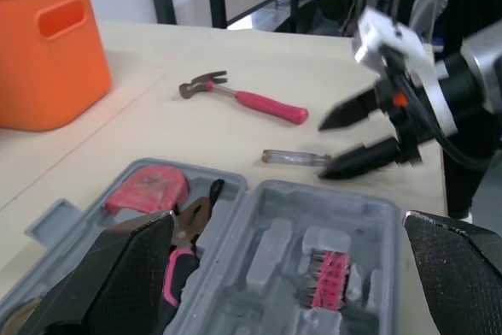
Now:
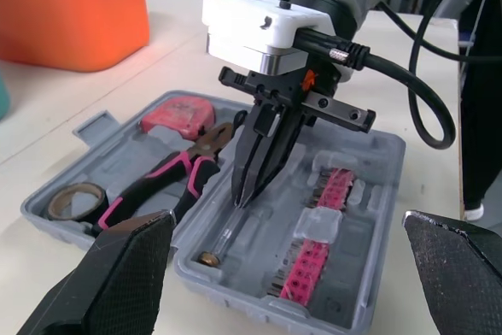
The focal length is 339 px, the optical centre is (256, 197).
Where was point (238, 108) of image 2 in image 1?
[214, 178]
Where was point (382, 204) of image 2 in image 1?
[385, 297]
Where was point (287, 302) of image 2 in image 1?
out of view
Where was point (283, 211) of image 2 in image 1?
[274, 314]
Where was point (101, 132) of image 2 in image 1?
[59, 226]
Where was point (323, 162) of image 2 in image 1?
[314, 243]
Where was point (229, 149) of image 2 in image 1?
[207, 233]
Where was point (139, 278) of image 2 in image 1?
on the gripper
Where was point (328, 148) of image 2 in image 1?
[316, 219]
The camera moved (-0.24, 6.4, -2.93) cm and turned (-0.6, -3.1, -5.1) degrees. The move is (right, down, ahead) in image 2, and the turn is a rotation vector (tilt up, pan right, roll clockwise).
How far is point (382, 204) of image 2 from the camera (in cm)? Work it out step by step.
Same point in image 1: (385, 297)
Lens distortion: small
Without the rotation = (385, 297) rotated by (0.6, 3.1, 5.1) degrees = (396, 307)
Disparity in y = 307 - 204 = 103 px
Pixels from centre = 307 - 197 = 110 px
Depth = (focal length * move down - pixels from centre * move ahead) / disparity = (339 * 6.4 - 110 * (-2.93)) / 103 = (2169.6 - (-322.3)) / 103 = 2491.9 / 103 = 24.2 cm
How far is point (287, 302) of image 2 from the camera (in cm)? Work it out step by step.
Same point in image 1: out of view, so can't triangulate
Estimated depth ≈ 18.2 cm
